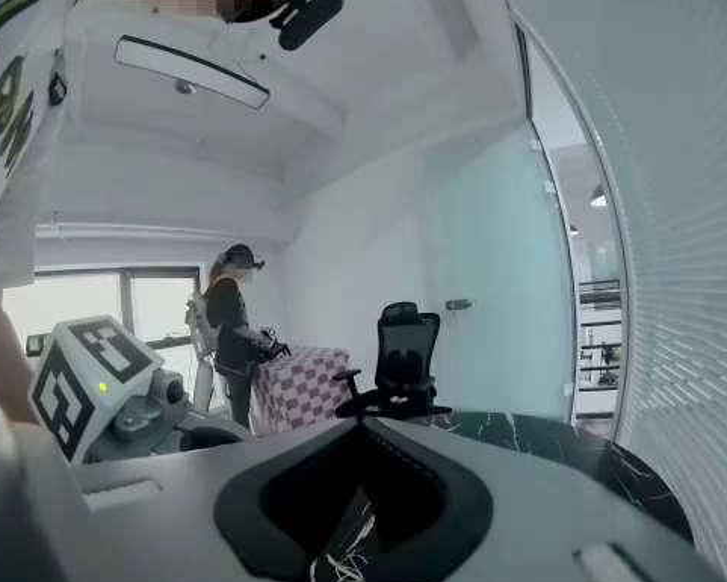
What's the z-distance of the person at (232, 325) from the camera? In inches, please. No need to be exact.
54 in
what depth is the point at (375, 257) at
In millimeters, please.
2215 mm
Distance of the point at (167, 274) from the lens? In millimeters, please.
2306 mm
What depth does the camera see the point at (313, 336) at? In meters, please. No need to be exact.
2.77 m
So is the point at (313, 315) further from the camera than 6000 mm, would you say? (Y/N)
N
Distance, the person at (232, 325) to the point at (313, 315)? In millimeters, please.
1432 mm
